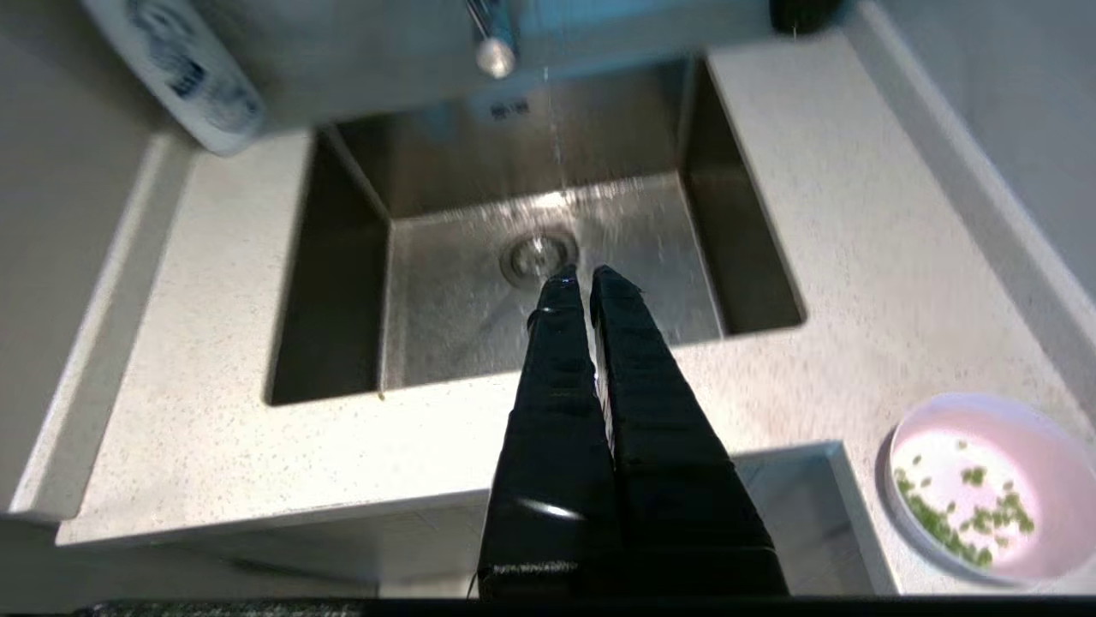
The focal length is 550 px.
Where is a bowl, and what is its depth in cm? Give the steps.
Location: (984, 488)
Opposite edges: (987, 396), (987, 580)
Apparent span = 580 - 396 = 184 px
Physical span ≈ 11.7 cm
Distance from the camera = focal length · physical span / apparent span = 550 · 11.7 / 184 = 35.0 cm
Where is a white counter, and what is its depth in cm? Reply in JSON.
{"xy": [891, 256], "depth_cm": 48.0}
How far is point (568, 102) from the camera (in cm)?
70.2
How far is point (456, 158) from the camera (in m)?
0.761
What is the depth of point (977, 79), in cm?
46.2
